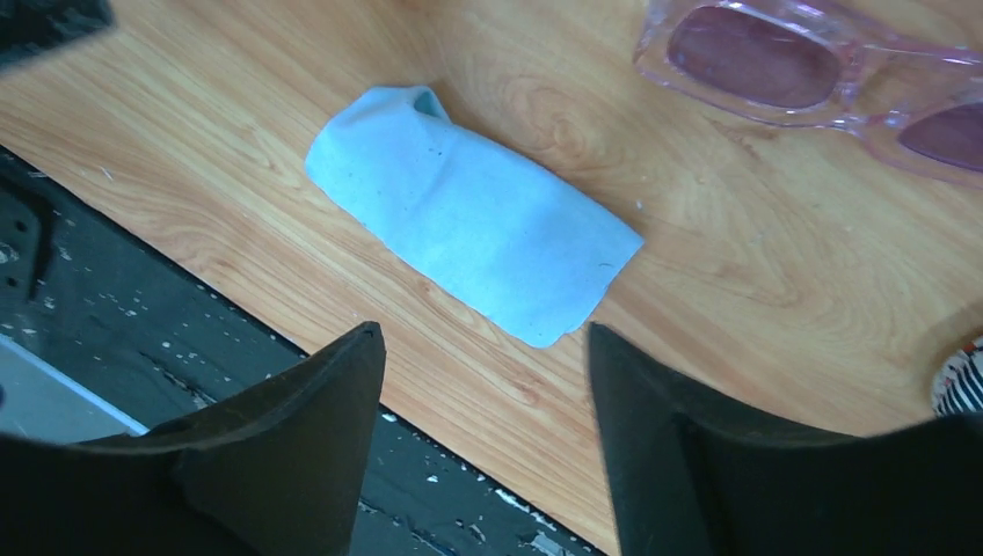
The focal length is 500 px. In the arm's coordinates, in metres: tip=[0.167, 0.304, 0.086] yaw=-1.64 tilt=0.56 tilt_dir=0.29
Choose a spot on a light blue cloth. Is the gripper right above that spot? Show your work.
Light blue cloth: pixel (489, 225)
Spot straight below the gripper: (509, 259)
Gap right in the picture ≈ -0.009 m
Gap up in the picture ≈ 0.015 m
Picture right, in the arm's axes = (cos(yaw), sin(yaw)) = (cos(-1.64), sin(-1.64)) = (-0.069, -0.998)
Picture up, in the arm's axes = (-sin(yaw), cos(yaw)) = (0.998, -0.069)
Move = gap right × picture right + gap up × picture up = -0.009 × (-0.069, -0.998) + 0.015 × (0.998, -0.069) = (0.016, 0.008) m
Goal = tip + move = (0.167, 0.304) + (0.016, 0.008) = (0.183, 0.312) m
Distance to move = √(0.016² + 0.008²) = 0.018 m
Lined up (within 0.02 m)? 0.018 < 0.02, so yes
